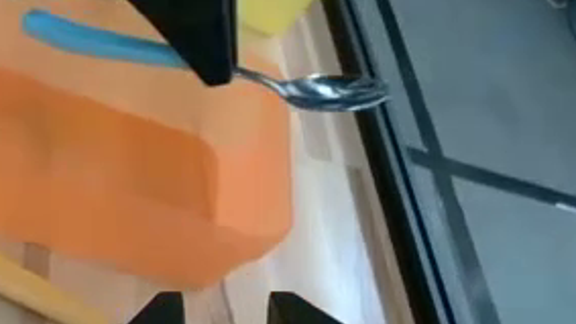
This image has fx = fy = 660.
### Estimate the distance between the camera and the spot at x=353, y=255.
428 mm

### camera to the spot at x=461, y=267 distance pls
1920 mm

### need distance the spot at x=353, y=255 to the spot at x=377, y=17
2194 mm

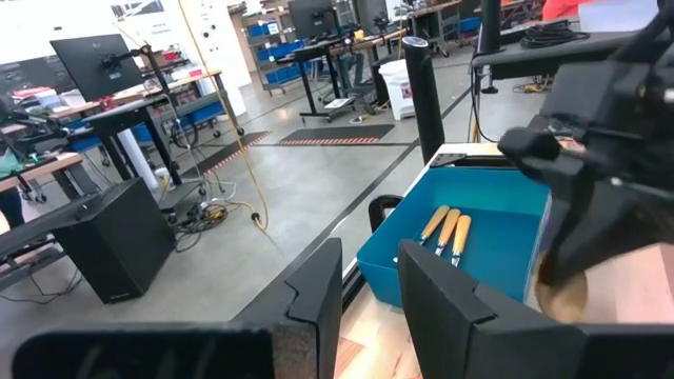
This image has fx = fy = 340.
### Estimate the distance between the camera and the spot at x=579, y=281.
233 mm

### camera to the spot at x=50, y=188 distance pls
3343 mm

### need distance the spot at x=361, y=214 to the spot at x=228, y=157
2422 mm

